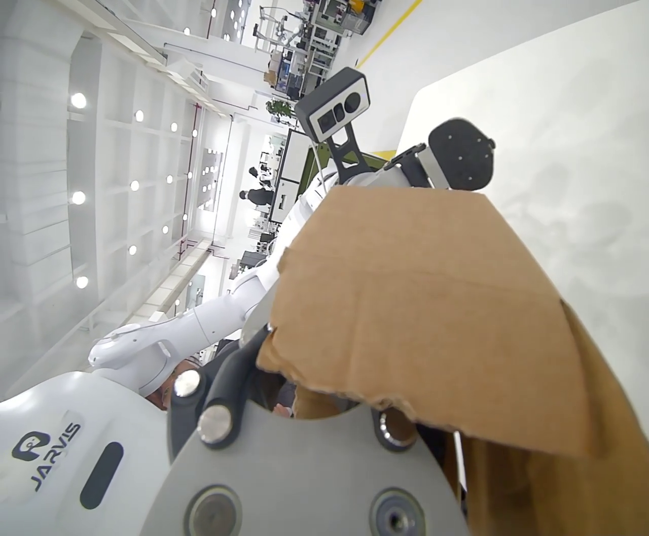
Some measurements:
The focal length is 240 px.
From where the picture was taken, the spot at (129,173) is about 493 centimetres away.
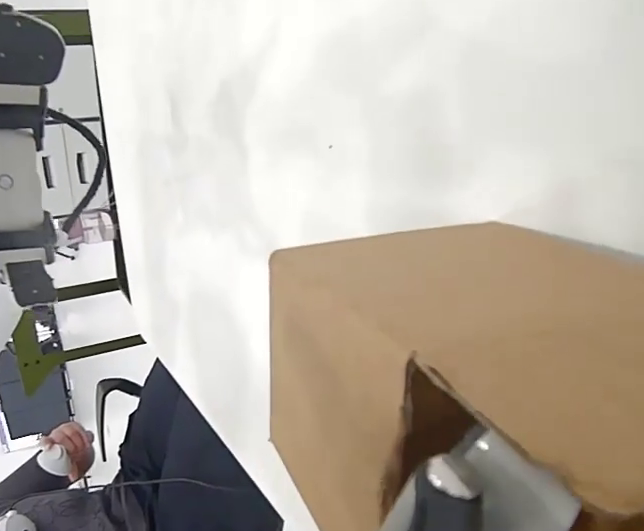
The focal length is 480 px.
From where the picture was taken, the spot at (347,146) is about 24 centimetres away.
